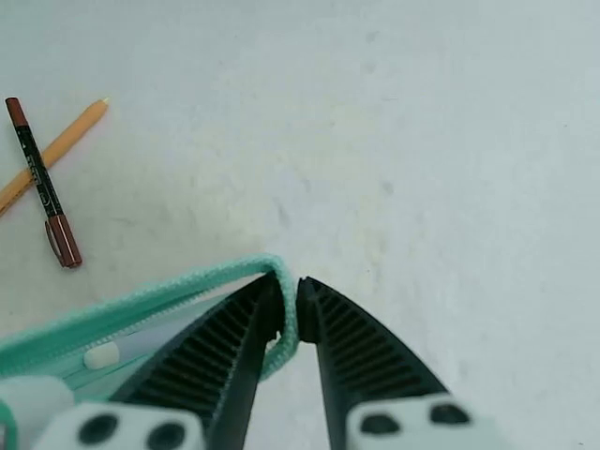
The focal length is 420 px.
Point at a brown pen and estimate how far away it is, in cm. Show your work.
Location: (59, 233)
Endpoints: (8, 98), (72, 267)
Size in pixels = √((72 - 8)² + (267 - 98)²) = 181 px
Physical size ≈ 14.2 cm
Depth = focal length × physical size / size in pixels = 420 × 14.2 / 181 = 33.0 cm
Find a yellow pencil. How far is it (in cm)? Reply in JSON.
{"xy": [95, 112], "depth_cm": 33.2}
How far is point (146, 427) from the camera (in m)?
0.074
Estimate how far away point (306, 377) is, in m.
0.309
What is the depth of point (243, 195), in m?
0.325
